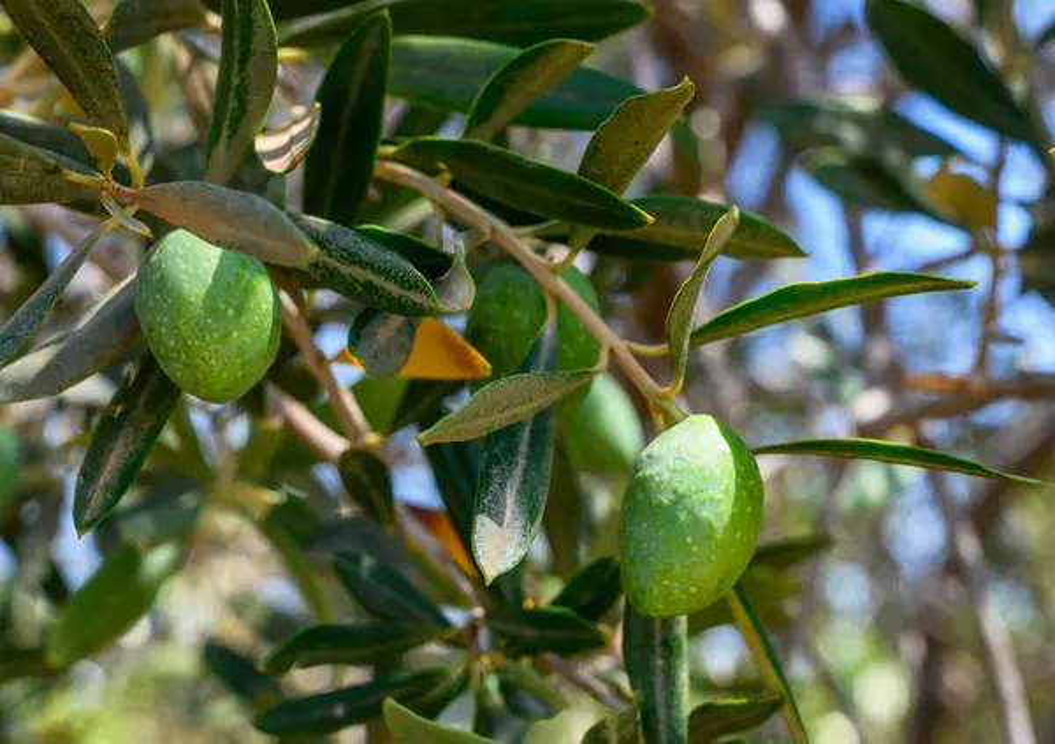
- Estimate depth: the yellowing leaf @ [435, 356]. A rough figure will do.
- Approximately 10in
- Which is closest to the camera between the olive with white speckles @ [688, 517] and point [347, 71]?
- The olive with white speckles @ [688, 517]
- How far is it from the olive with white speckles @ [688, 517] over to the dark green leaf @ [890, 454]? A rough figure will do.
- Approximately 1in
